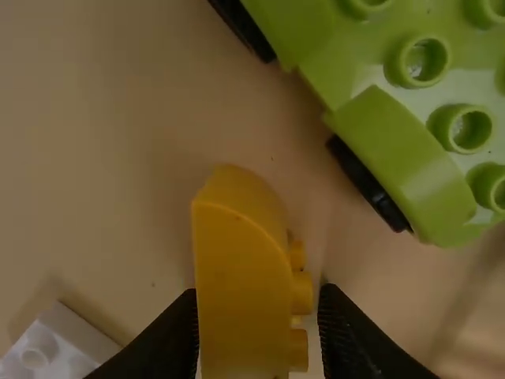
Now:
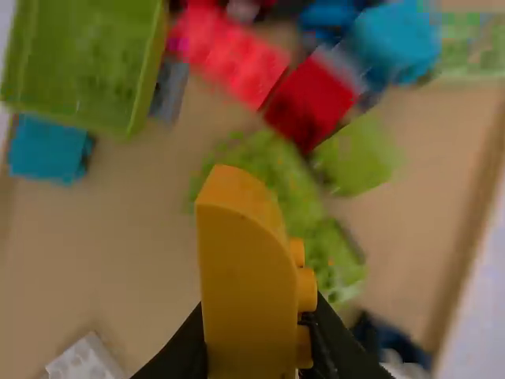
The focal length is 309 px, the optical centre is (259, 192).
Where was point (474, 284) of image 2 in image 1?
out of view
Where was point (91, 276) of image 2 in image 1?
[25, 215]
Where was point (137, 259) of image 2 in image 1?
[99, 166]
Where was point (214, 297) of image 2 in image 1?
on the gripper
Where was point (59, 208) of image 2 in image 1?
out of view
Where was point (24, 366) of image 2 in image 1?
out of view
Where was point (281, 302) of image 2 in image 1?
moved
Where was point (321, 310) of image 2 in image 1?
on the gripper
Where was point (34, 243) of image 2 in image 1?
out of view
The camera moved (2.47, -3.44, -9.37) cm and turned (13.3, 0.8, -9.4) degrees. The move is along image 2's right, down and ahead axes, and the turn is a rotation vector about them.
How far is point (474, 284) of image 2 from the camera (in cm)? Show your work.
Match in image 1: out of view, so can't triangulate
Depth by eye ≈ 17.0 cm
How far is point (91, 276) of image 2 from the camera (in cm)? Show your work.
Match in image 1: (25, 215)
Lens distortion: small
With the camera's turn undone = (25, 215) rotated by (-13.3, -0.8, 9.4) degrees = (4, 249)
Shift in x = 4 − 91 = -87 px
Pixels from centre = 4 − 259 = -255 px
Depth = (focal length × move right − pixels from centre × move ahead) / shift = (309 × 2.47 − (-255) × (-9.37)) / (-87) = (763.23 − 2389.35) / (-87) = -1626.12 / (-87) = 18.7 cm
